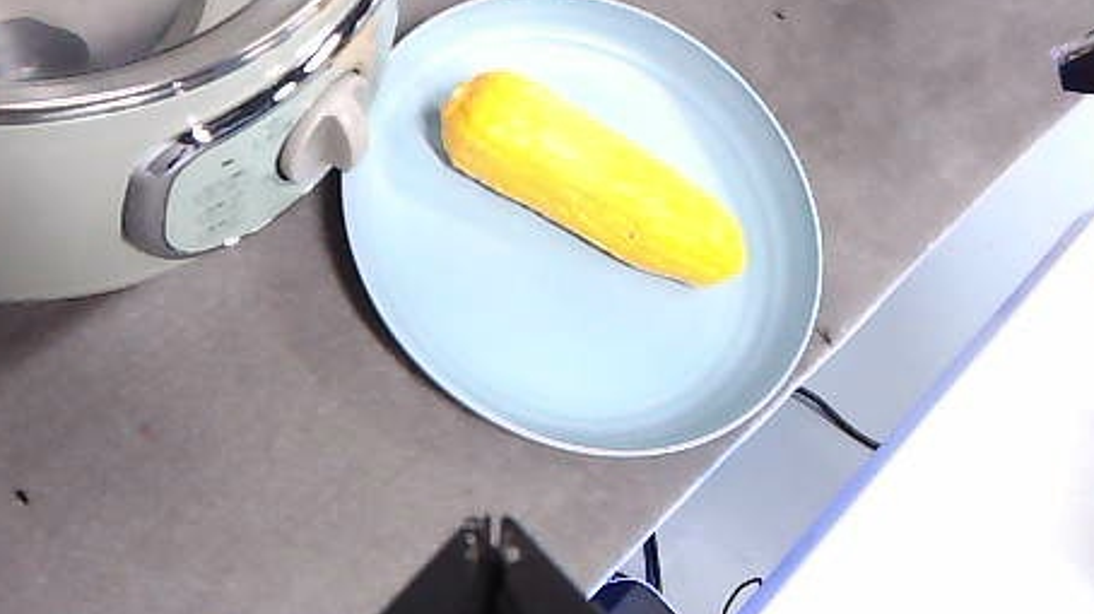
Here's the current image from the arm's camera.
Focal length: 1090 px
[request] Could you tell me how long the corn is in the real world in mm? Digits only.
[reply] 134
[request] Would the corn go between two walls 26 millimetres apart? Yes or no?
[reply] no
[request] How far apart are the plate at [586, 355] and the corn at [512, 133] in real space, point to point in mm? Digits only.
[reply] 89
